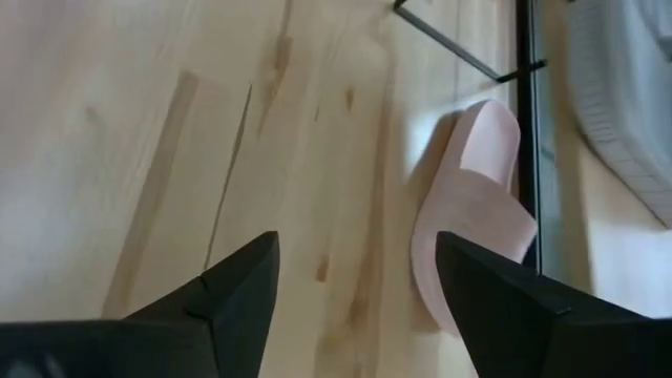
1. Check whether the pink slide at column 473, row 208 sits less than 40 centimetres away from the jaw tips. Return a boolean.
true
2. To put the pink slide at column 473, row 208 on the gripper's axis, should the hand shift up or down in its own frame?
down
